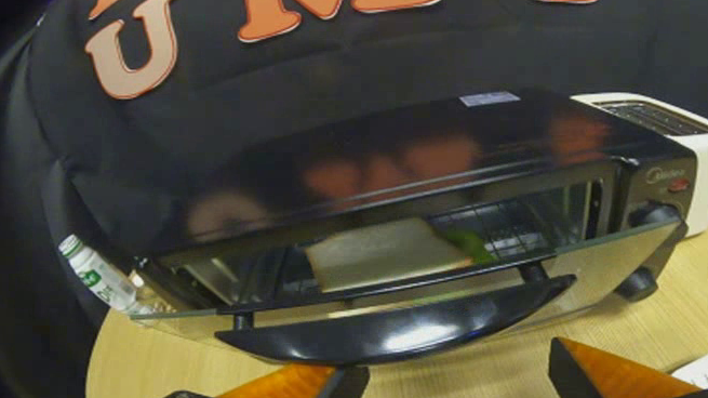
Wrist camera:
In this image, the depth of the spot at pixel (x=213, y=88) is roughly 639 mm.
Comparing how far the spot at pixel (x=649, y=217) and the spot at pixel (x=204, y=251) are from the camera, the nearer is the spot at pixel (x=649, y=217).
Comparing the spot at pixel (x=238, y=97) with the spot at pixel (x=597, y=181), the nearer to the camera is the spot at pixel (x=597, y=181).
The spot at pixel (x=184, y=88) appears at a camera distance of 640 mm.
